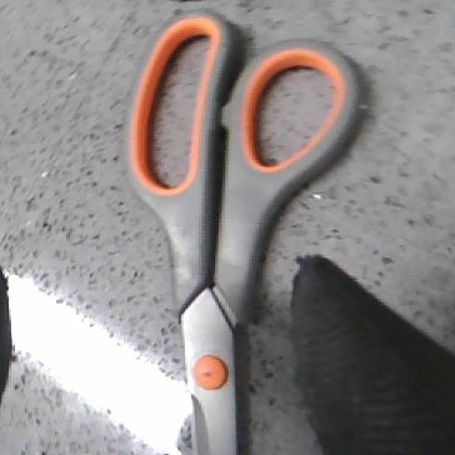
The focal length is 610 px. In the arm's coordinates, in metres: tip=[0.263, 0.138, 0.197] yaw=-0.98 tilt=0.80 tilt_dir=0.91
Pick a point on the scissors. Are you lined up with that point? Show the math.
Scissors: pixel (219, 214)
Spot straight below the gripper: (235, 337)
Error right in the picture ≈ -0.002 m
Error up in the picture ≈ 0.037 m
Picture right, in the arm's axes = (cos(yaw), sin(yaw)) = (cos(-0.98), sin(-0.98)) = (0.557, -0.830)
Picture up, in the arm's axes = (-sin(yaw), cos(yaw)) = (0.830, 0.557)
Move = error right × picture right + error up × picture up = -0.002 × (0.557, -0.830) + 0.037 × (0.830, 0.557) = (0.030, 0.022) m
Target = tip + move = (0.263, 0.138) + (0.030, 0.022) = (0.293, 0.160) m
Length of the move = √(0.030² + 0.022²) = 0.037 m
Lined up (within 0.02 m)? 0.037 ≥ 0.02, so no
